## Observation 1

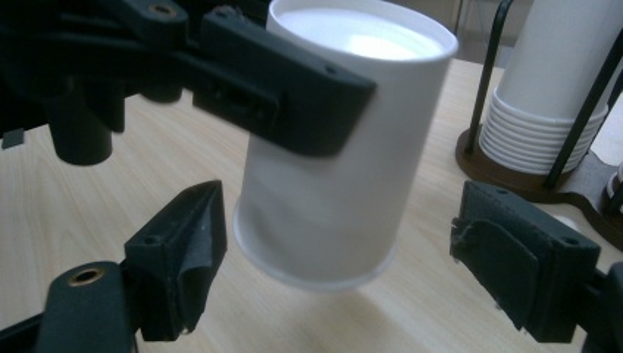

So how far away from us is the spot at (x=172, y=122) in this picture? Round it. 38 cm.
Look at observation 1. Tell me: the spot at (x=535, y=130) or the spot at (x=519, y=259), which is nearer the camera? The spot at (x=519, y=259).
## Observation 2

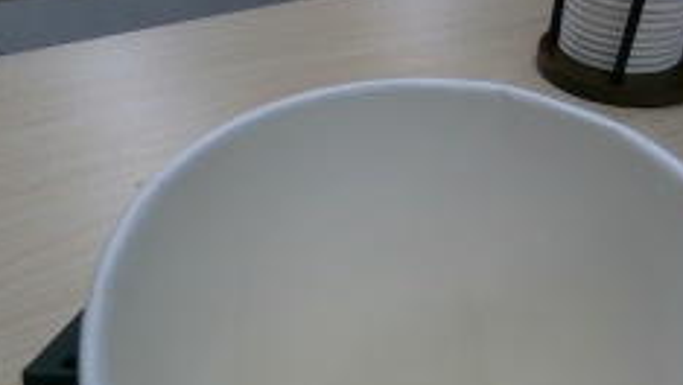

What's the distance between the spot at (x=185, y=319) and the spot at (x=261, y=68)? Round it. 35 cm.
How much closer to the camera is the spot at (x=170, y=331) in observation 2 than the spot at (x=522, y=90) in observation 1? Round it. 15 cm.
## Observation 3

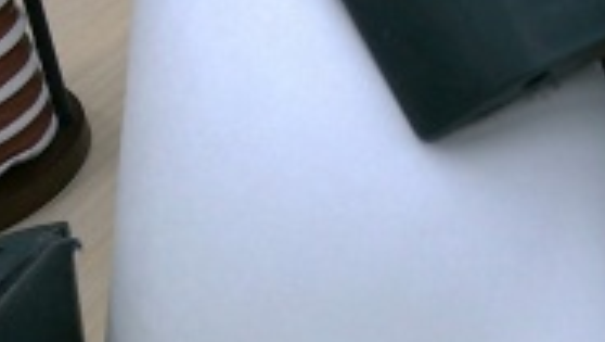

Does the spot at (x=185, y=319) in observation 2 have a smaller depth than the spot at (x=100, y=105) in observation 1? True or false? True.
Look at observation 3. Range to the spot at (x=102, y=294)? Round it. 23 cm.
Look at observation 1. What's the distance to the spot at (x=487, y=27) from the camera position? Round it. 139 cm.
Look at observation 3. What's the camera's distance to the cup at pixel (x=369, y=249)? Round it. 7 cm.
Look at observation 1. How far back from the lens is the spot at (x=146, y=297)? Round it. 7 cm.
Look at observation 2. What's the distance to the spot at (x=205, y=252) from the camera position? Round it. 9 cm.
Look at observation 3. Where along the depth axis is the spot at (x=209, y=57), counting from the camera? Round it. 8 cm.
